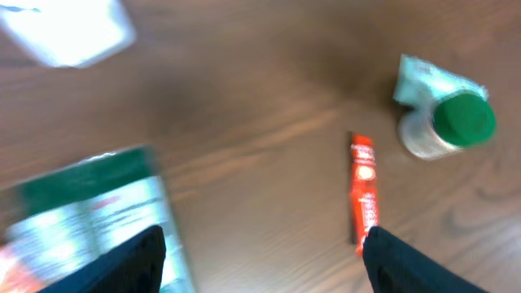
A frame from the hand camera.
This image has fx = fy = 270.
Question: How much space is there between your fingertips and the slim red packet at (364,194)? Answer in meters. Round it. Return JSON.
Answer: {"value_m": 0.28}

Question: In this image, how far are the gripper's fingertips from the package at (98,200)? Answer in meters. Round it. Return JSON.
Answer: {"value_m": 0.25}

